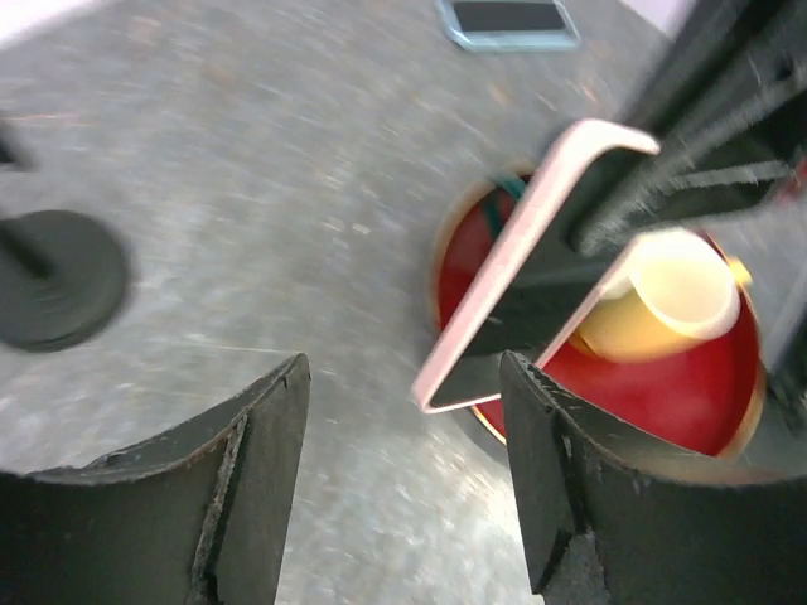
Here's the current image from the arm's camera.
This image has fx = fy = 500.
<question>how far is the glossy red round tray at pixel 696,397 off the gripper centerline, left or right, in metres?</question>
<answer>The side offset from the fingertips to the glossy red round tray at pixel 696,397 works out to 0.25 metres to the right.</answer>
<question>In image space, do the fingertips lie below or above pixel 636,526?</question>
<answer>The fingertips appear above pixel 636,526 in the camera image.</answer>
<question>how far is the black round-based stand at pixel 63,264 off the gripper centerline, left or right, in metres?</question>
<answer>The side offset from the fingertips to the black round-based stand at pixel 63,264 works out to 0.25 metres to the left.</answer>
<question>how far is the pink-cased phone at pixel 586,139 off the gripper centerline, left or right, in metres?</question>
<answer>The side offset from the fingertips to the pink-cased phone at pixel 586,139 works out to 0.06 metres to the right.</answer>
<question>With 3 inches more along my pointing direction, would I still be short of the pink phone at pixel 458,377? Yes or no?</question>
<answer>No</answer>
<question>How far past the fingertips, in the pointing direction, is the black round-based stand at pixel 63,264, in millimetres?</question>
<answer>In the gripper's forward direction, the gap from the tips to the black round-based stand at pixel 63,264 measures 170 millimetres.</answer>
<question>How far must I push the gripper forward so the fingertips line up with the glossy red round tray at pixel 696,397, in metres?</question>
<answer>Projected onto the approach axis, the distance from the fingertips to the glossy red round tray at pixel 696,397 comes to 0.13 metres.</answer>
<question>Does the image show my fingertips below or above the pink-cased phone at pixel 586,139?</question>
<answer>In the image, the fingertips are below the pink-cased phone at pixel 586,139.</answer>
